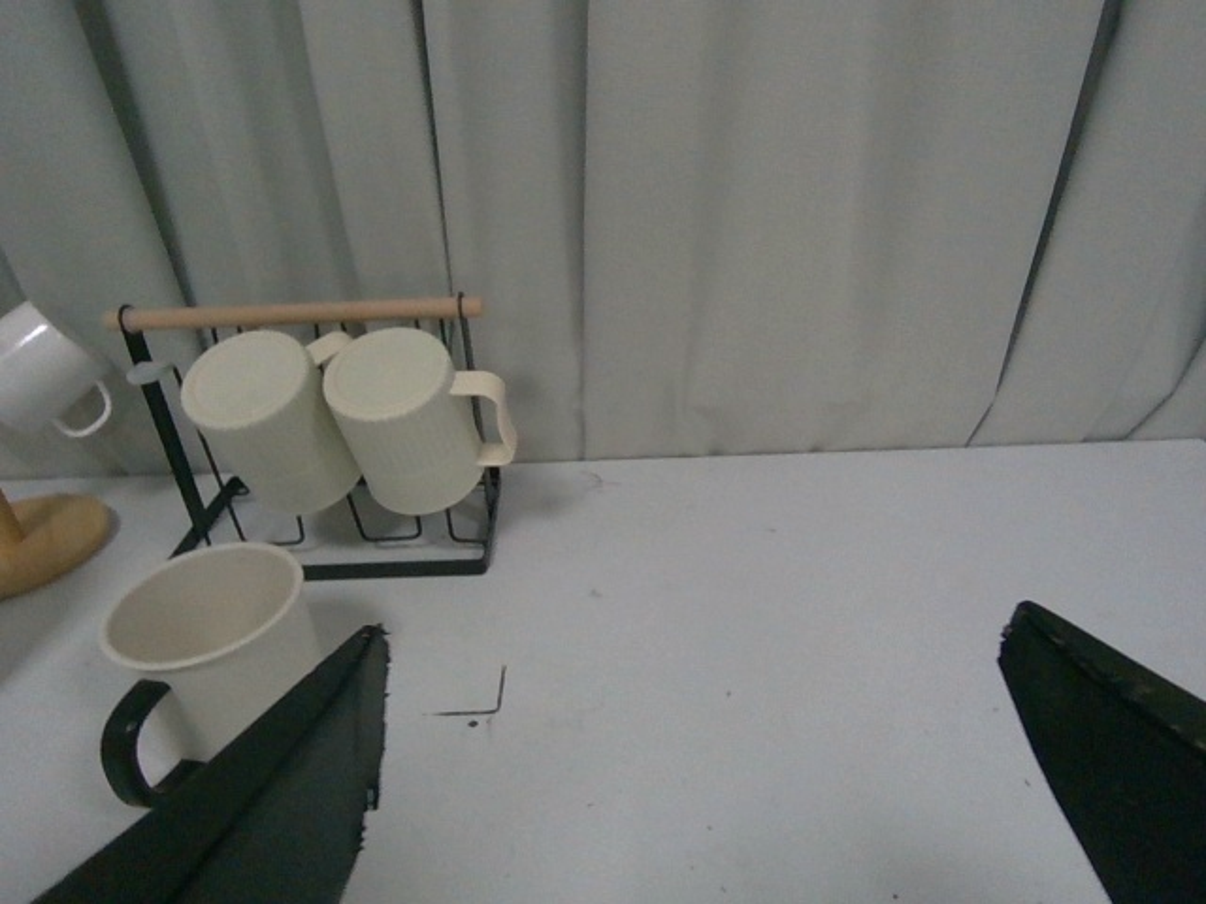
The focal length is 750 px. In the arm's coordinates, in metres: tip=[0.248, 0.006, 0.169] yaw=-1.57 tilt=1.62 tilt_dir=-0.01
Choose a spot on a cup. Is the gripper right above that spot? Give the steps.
Cup: at (396, 394)
Spot straight below the gripper: below the picture
Error right in the picture: about -0.128 m
Error up in the picture: about 0.317 m
Picture right, in the arm's axes = (cos(yaw), sin(yaw)) = (cos(-1.57), sin(-1.57)) = (0.001, -1.000)
Picture up, in the arm's axes = (-sin(yaw), cos(yaw)) = (1.000, 0.001)
Move = error right * picture right + error up * picture up = -0.128 * (0.001, -1.000) + 0.317 * (1.000, 0.001) = (0.317, 0.128) m
New position = tip + move = (0.248, 0.006) + (0.317, 0.128) = (0.565, 0.134) m
Distance to move = sqrt(0.317^2 + 0.128^2) = 0.342 m
Lined up (within 0.02 m)? 0.342 >= 0.02, so no
